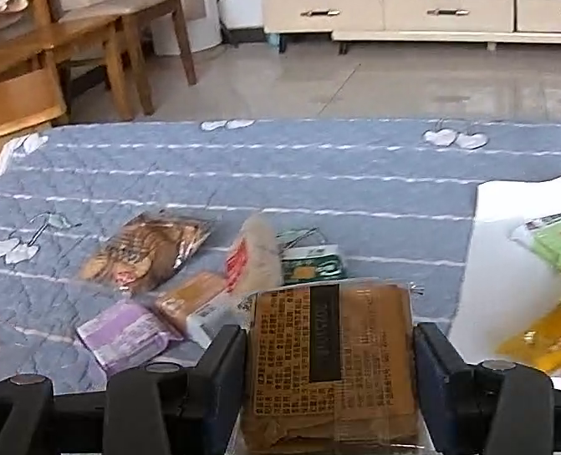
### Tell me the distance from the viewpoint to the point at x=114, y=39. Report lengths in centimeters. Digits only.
202.7

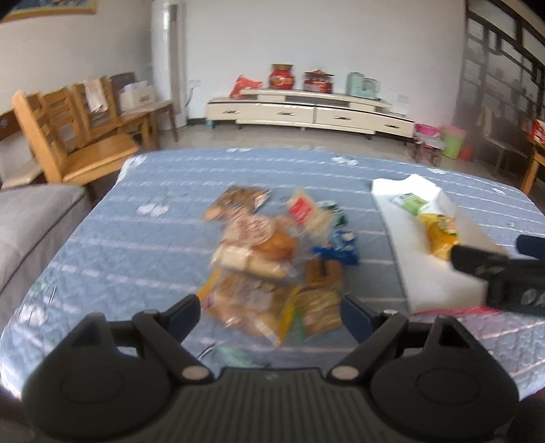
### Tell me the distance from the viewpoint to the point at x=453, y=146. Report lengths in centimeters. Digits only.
211.1

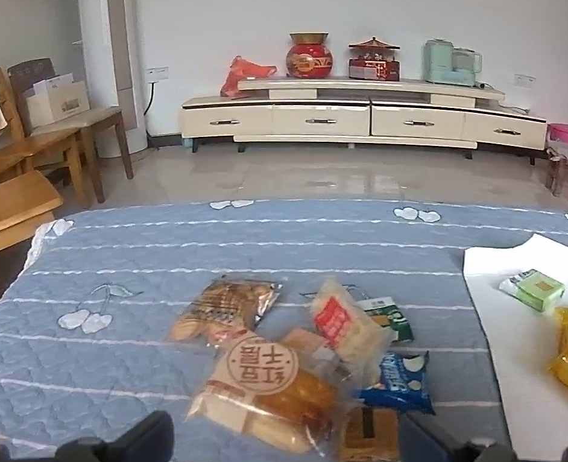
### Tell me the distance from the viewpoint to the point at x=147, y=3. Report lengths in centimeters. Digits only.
245.9

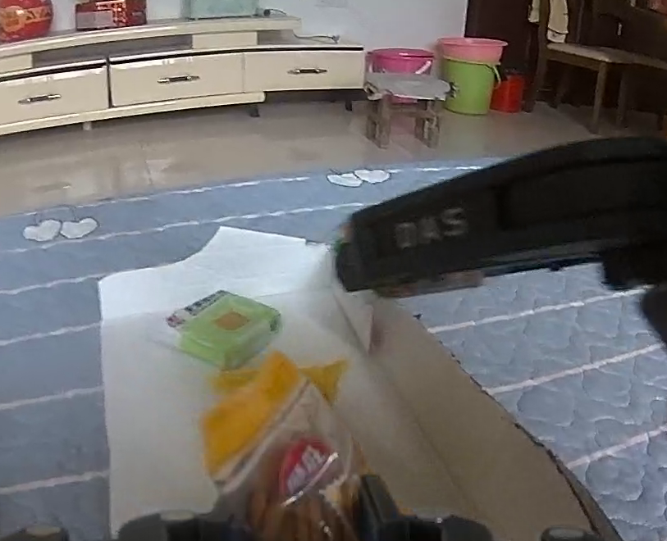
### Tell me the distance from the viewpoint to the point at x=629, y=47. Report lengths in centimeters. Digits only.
308.7

